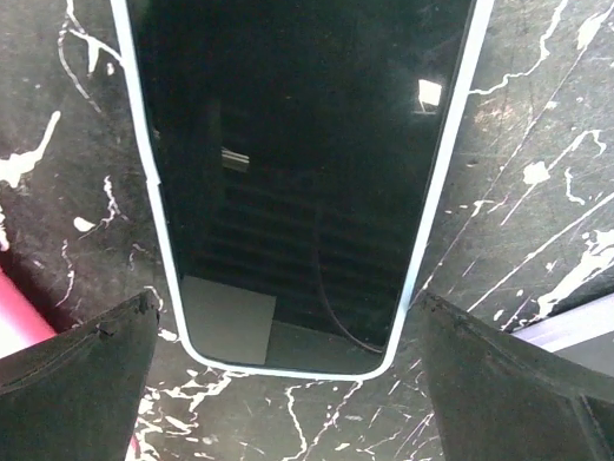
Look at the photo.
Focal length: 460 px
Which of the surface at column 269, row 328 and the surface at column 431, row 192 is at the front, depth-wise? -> The surface at column 431, row 192
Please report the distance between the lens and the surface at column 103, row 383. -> 105 millimetres
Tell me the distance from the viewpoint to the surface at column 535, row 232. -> 138 millimetres
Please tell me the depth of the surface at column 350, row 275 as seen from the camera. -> 147 millimetres
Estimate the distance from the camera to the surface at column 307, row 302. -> 157 millimetres
